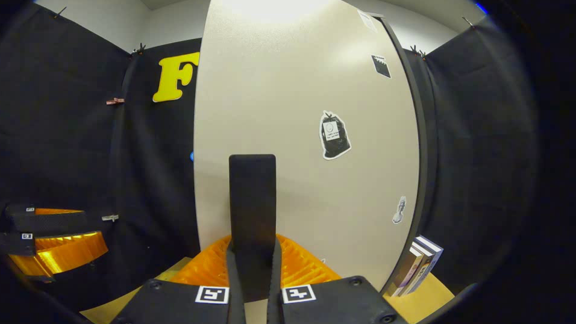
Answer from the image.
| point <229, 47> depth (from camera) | 15 centimetres |
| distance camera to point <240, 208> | 11 centimetres |
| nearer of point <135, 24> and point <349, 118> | point <349, 118> |
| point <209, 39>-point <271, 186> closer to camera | point <271, 186> |
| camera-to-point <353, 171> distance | 16 centimetres |
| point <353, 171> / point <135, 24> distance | 176 centimetres |
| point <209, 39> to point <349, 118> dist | 16 centimetres |
